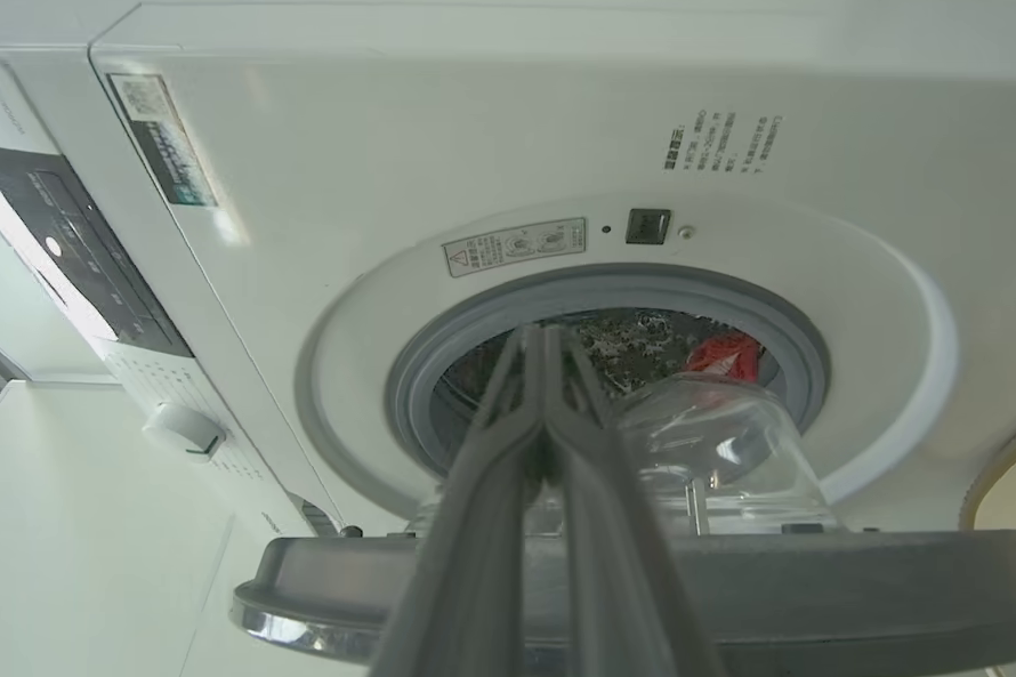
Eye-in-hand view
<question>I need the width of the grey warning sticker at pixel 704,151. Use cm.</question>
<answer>2.7 centimeters</answer>
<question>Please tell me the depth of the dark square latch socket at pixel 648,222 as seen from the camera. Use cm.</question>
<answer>29.1 centimeters</answer>
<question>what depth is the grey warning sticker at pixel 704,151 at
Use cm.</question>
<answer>24.0 centimeters</answer>
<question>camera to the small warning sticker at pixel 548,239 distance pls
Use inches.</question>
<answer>11.7 inches</answer>
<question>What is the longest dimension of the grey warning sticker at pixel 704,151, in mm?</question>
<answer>45 millimeters</answer>
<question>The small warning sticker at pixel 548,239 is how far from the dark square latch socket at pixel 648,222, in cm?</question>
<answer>5.3 centimeters</answer>
